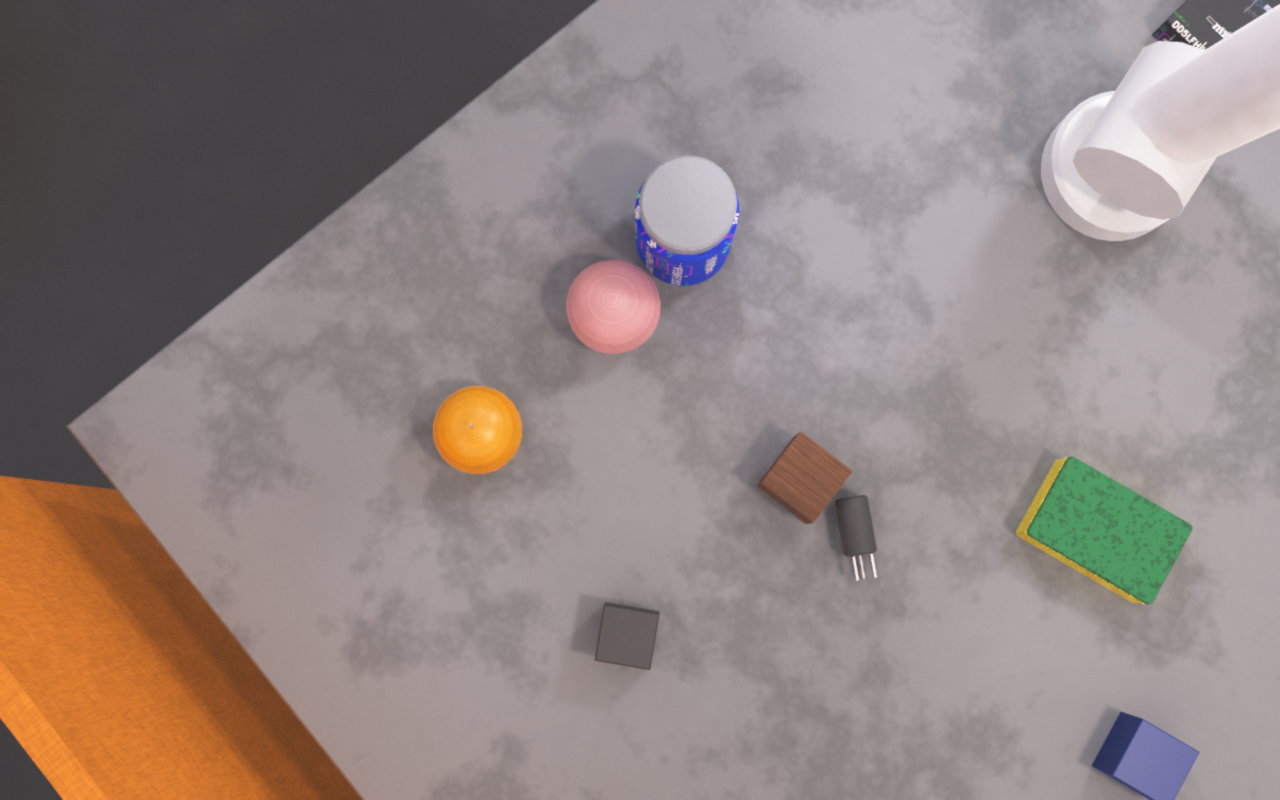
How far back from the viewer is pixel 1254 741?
96.2cm

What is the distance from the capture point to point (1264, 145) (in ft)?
3.314

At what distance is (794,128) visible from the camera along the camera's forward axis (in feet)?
3.322

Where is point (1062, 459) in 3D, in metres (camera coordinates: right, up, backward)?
(0.300, -0.042, -0.965)

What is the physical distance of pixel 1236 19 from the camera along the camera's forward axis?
0.990 metres

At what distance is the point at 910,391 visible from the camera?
0.990 m

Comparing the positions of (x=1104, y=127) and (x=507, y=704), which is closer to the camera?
(x=1104, y=127)

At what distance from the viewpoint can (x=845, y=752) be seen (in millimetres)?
962

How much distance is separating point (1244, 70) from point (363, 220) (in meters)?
0.597

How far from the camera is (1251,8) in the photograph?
99.0 centimetres

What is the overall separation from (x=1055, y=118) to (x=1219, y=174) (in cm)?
12.7

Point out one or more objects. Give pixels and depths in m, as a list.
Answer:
- jar [685,220]: 0.891 m
- plug [856,532]: 0.948 m

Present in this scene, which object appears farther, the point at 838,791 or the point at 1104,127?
the point at 838,791

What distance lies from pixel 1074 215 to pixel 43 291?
1.270 meters

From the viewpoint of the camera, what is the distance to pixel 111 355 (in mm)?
1679

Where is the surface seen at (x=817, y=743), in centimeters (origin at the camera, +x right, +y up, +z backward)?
(12.6, -24.3, -96.3)

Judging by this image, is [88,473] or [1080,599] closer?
[1080,599]

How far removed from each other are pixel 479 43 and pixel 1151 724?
1.181 metres
